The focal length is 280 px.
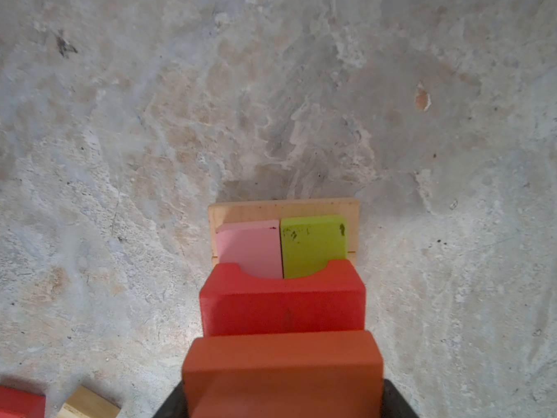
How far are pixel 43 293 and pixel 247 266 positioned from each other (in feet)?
0.43

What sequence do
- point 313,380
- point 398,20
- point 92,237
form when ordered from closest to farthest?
point 313,380 → point 398,20 → point 92,237

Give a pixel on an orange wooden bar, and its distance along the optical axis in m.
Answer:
(282, 369), 0.076 m

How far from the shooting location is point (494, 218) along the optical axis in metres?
0.15

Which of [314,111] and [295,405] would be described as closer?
[295,405]

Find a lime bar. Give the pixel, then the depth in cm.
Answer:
[312, 240], 12.4 cm

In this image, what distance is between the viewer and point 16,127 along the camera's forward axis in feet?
0.49

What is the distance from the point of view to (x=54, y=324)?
0.550 ft

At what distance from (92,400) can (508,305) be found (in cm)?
26.2

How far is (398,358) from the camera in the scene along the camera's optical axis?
0.16 m

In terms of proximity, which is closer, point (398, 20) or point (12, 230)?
point (398, 20)

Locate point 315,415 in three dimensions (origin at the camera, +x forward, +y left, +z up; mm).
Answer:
(78, -11, -59)

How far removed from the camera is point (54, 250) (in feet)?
0.53

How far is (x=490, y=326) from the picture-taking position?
15.7cm

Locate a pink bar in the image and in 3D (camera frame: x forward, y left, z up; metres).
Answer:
[248,247], at (0.125, 0.014, -0.017)

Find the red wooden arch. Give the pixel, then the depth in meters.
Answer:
[282,305], 0.097 meters

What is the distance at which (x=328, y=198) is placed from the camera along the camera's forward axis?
145 millimetres

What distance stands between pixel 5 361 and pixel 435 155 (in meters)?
0.28

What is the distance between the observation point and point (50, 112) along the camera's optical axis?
149mm

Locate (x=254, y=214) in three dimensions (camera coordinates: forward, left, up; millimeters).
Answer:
(138, 12, -4)

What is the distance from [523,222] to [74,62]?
24.5cm
